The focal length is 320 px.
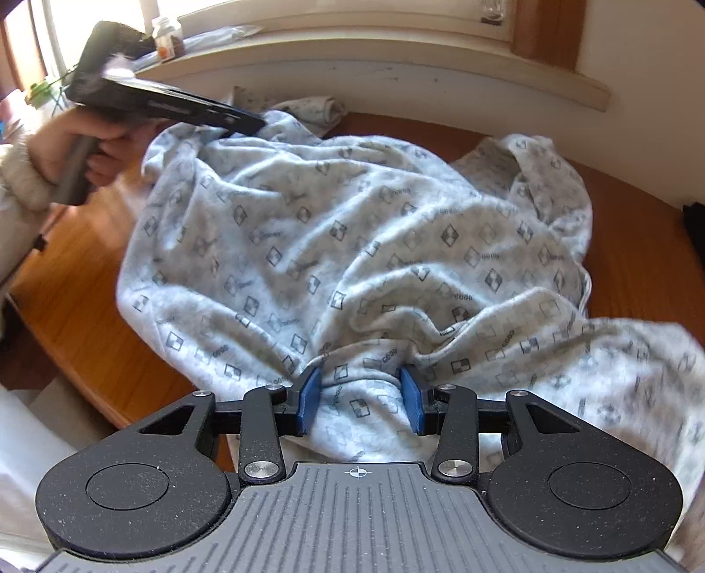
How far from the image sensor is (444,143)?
0.348m

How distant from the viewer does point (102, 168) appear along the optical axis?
7.83 inches

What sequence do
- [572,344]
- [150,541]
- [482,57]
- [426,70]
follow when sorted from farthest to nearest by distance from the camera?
[426,70]
[482,57]
[572,344]
[150,541]

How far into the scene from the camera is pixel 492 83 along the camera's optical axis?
1.034 ft

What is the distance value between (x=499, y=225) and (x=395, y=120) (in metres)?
0.294

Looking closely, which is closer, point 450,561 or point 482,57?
point 450,561

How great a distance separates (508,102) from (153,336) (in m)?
0.429

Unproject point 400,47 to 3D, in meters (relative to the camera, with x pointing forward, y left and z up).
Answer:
(0.288, -0.051, 0.279)

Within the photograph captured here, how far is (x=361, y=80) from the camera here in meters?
0.372

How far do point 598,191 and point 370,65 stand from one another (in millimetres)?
322

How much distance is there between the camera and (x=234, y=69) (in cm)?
39.1

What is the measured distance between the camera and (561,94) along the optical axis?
260 millimetres

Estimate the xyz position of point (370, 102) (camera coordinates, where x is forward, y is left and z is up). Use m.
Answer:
(0.391, -0.022, 0.265)

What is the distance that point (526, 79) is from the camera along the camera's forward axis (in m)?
0.264

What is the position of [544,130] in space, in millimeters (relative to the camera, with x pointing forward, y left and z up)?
(328, -238, 213)

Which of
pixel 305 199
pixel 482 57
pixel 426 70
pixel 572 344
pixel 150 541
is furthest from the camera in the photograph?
pixel 426 70

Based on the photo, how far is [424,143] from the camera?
350mm

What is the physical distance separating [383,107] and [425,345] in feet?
1.199

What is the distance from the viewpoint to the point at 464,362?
141mm

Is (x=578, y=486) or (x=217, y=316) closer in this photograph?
(x=578, y=486)

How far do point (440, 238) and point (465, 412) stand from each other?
0.353 feet

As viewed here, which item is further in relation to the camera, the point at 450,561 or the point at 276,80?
the point at 276,80

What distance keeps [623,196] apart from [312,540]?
1.504 feet
